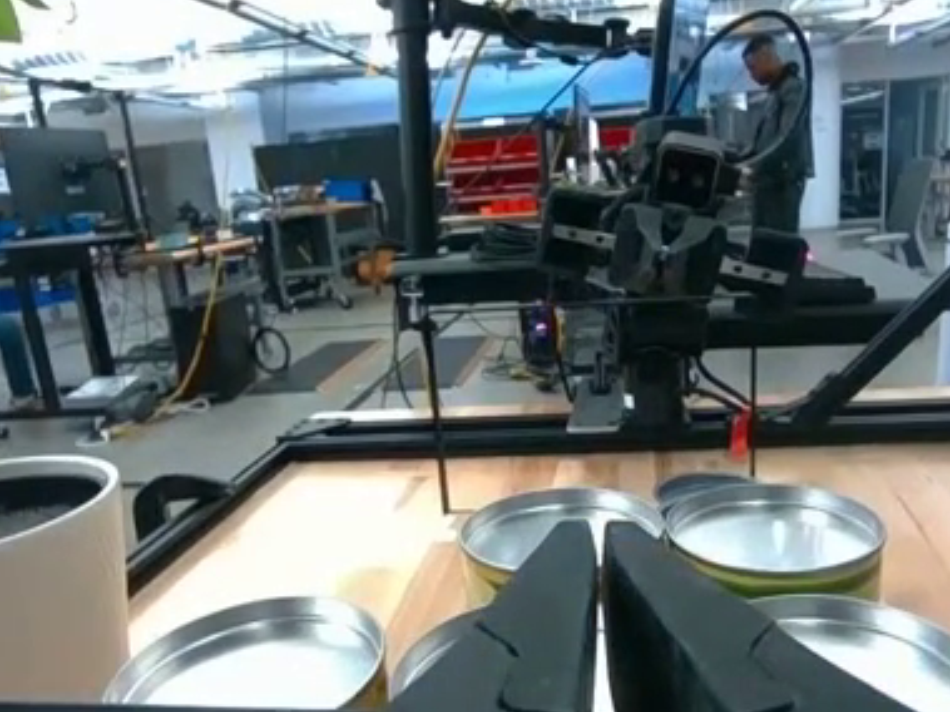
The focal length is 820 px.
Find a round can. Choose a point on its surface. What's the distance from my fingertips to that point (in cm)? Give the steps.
Where the fingertips would meet: pixel (599, 556), depth ≈ 11.0 cm
Round can: pixel (284, 653), depth ≈ 21.7 cm
Ahead = object depth − fingertip depth = 21.7 − 11.0 = 10.7 cm
Right of the fingertips ≈ -7.4 cm
Down from the fingertips ≈ 4.5 cm
Total distance = √(ahead² + right² + down²) = √(10.7² + (-7.4)² + 4.5²) = 13.8 cm
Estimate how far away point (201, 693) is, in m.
0.204
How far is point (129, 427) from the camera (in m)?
4.387
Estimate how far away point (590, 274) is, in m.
0.610
